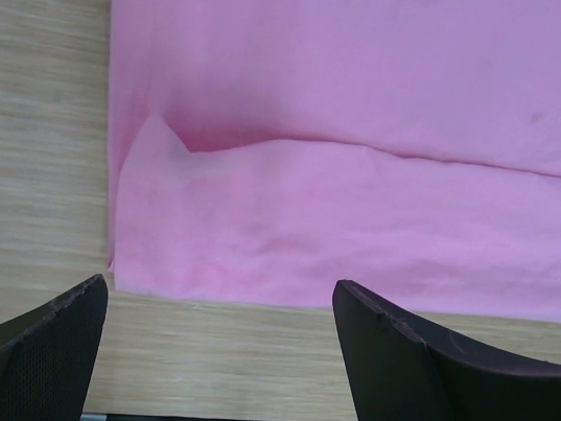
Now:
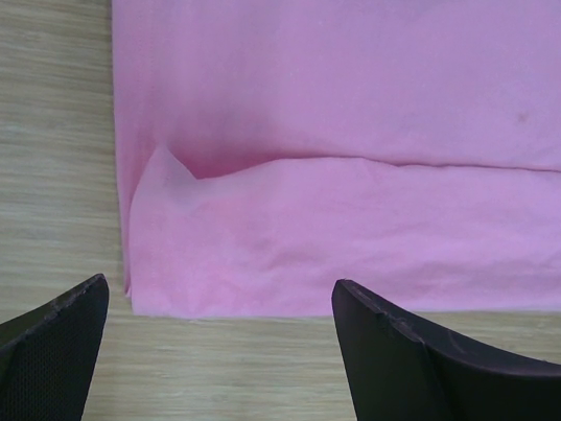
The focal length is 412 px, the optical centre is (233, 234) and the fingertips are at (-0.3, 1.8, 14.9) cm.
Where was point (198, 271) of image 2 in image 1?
[185, 250]
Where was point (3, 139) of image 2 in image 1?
[7, 111]
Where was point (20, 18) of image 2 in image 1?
out of view
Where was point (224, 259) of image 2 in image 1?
[213, 240]
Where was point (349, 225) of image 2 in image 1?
[347, 215]
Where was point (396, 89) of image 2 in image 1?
[405, 77]
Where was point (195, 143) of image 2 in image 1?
[192, 115]
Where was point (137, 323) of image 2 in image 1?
[138, 306]
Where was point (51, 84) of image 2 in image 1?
[58, 54]
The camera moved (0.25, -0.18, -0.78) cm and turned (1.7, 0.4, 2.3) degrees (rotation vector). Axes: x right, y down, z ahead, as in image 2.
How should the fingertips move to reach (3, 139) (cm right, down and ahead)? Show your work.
Same point in image 1: (7, 111)
Lens distortion: small
Corrected for the turn = (7, 111) rotated by (-1.7, -0.4, -2.3) degrees = (1, 133)
Disparity in y = 133 − 139 = -6 px, too small to triangulate
Depth by eye ≈ 23.4 cm
Right of the camera ≈ -13.2 cm
Down from the camera ≈ -5.5 cm
From the fingertips = (right, down, depth) − fingertips = (-13.2, -5.5, 23.4) − (-0.3, 1.8, 14.9) = (-12.9, -7.3, 8.5) cm
Would closing now pinch that exact spot? no
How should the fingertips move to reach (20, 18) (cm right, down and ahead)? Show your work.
Same point in image 1: out of view, so can't triangulate
Depth by eye ≈ 21.7 cm
Right of the camera ≈ -11.4 cm
Down from the camera ≈ -11.6 cm
From the fingertips = (right, down, depth) − fingertips = (-11.4, -11.6, 21.7) − (-0.3, 1.8, 14.9) = (-11.1, -13.4, 6.8) cm
Would closing now pinch that exact spot? no
